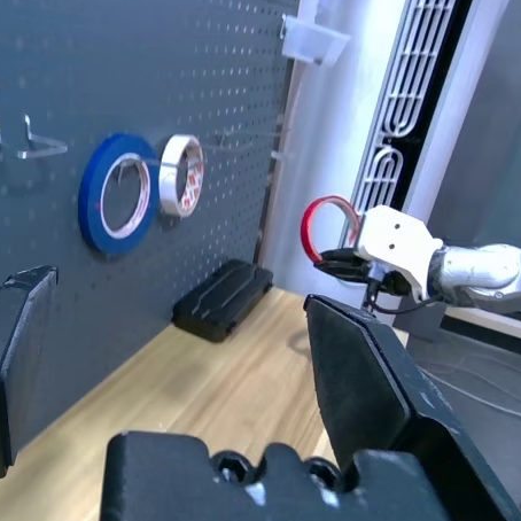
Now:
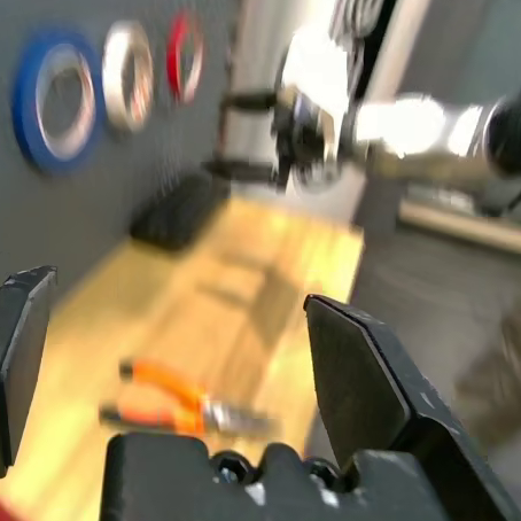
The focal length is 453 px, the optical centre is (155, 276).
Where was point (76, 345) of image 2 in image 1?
[115, 423]
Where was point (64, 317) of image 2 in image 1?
[105, 393]
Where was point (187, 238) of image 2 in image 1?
[230, 324]
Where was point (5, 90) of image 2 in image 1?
[75, 180]
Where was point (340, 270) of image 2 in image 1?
hidden
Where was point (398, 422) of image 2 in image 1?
on the gripper
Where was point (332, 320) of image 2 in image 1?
on the gripper
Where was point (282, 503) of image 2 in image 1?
on the gripper
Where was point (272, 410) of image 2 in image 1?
hidden
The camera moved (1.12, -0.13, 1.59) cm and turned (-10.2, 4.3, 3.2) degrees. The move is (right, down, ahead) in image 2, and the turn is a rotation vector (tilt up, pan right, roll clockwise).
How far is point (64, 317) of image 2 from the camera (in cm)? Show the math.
Match in image 1: (105, 393)
Lens distortion: small
Without the rotation = (105, 393) rotated by (10.2, -4.3, -3.2) degrees = (76, 314)
Disparity in x = 76 - 64 = 12 px
Pixels from centre = 76 - 155 = -79 px
Depth = (focal length · move right - pixels from centre · move ahead) / disparity = (453 · 1.12 - (-79) · 1.59) / 12 = (507.36 - (-125.61)) / 12 = 632.97 / 12 = 52.7 cm
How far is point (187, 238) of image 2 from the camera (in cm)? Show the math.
Match in image 1: (230, 324)
Lens distortion: small
Without the rotation = (230, 324) rotated by (10.2, -4.3, -3.2) degrees = (196, 240)
Disparity in x = 196 - 187 = 9 px, too small to triangulate
Estimated depth ≈ 60.5 cm
